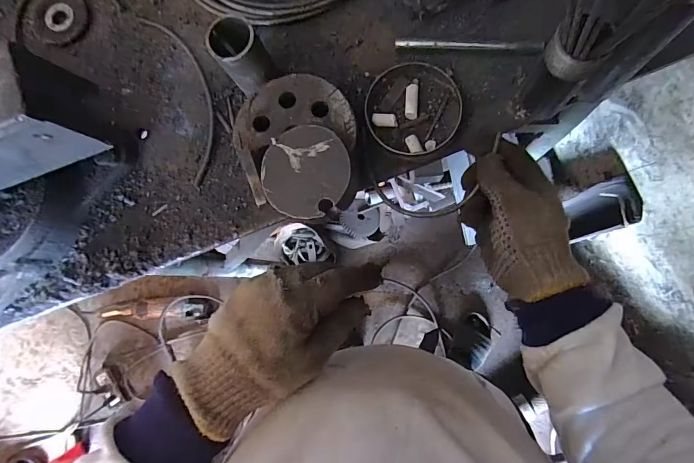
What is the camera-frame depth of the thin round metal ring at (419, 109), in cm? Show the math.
Edge pixels: (363, 109), (462, 109)
Real size across the view ≈ 9.5 cm
Size in pixels = 462 - 363 = 99 px
Focal length ≈ 390 px
Depth = focal length * real size / size in pixels = 390 * 9.5 / 99 = 37.4 cm
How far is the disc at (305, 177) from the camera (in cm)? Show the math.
Edge pixels: (305, 124), (305, 219)
Real size across the view ≈ 7.4 cm
Size in pixels = 219 - 124 = 95 px
Depth = focal length * real size / size in pixels = 390 * 7.4 / 95 = 30.4 cm
